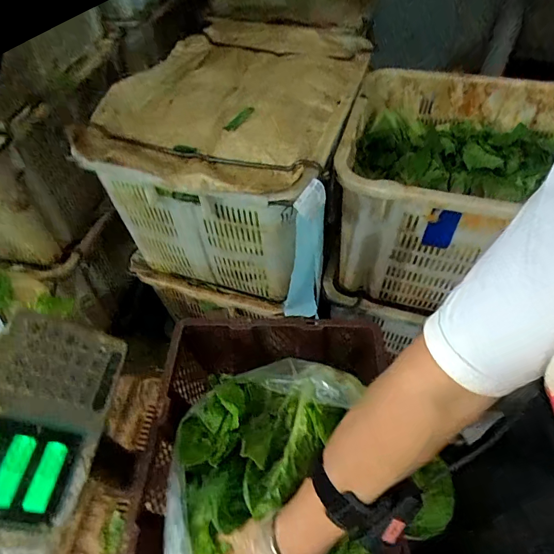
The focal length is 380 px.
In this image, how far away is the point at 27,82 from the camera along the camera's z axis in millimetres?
854

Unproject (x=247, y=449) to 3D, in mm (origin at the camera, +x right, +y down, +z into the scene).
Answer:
(-35, 200, 448)

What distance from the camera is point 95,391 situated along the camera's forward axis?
0.474m

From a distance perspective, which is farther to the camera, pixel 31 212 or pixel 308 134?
pixel 31 212

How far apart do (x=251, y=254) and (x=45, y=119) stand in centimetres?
50.1

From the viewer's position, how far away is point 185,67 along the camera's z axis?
95.2 centimetres

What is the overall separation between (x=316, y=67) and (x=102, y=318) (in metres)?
0.956

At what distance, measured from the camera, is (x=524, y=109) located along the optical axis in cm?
91.9

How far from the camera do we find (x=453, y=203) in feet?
2.075

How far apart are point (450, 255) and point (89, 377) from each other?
2.115ft

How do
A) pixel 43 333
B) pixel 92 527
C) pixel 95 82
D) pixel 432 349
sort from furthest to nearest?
pixel 95 82, pixel 92 527, pixel 43 333, pixel 432 349

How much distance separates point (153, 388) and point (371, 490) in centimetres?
61.6

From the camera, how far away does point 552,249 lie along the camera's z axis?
22.4 centimetres

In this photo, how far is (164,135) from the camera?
30.19 inches

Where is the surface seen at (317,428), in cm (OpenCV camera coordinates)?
(4.8, 17.9, 45.4)

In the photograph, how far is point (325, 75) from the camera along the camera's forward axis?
90.8 cm

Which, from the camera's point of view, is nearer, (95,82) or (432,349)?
(432,349)

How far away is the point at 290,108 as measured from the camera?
78.9 centimetres

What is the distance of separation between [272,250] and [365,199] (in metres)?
0.211

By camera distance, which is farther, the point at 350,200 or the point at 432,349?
the point at 350,200

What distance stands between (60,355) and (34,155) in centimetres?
57.1

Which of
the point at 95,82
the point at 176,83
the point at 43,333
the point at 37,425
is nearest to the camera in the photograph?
the point at 37,425

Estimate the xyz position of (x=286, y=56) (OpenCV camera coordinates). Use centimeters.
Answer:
(2.3, -54.2, 94.2)
